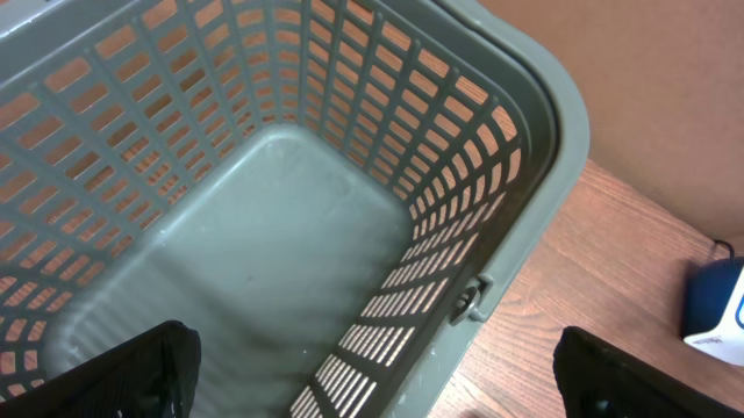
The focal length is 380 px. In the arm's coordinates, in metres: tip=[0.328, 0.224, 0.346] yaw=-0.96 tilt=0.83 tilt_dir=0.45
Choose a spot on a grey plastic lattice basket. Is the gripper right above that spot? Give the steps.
Grey plastic lattice basket: at (546, 116)
Where the gripper would land: (316, 349)
Gap right in the picture: about 0.117 m
Gap up in the picture: about 0.128 m
Picture right, in the arm's axes = (cos(yaw), sin(yaw)) = (cos(-0.96), sin(-0.96)) = (0.574, -0.819)
Picture up, in the arm's axes = (-sin(yaw), cos(yaw)) = (0.819, 0.574)
Move = gap right * picture right + gap up * picture up = 0.117 * (0.574, -0.819) + 0.128 * (0.819, 0.574) = (0.172, -0.022) m
Target = tip + move = (0.328, 0.224) + (0.172, -0.022) = (0.500, 0.202) m
Distance to move = sqrt(0.172^2 + (-0.022)^2) = 0.173 m
Lined up (within 0.02 m)? 0.173 >= 0.02, so no
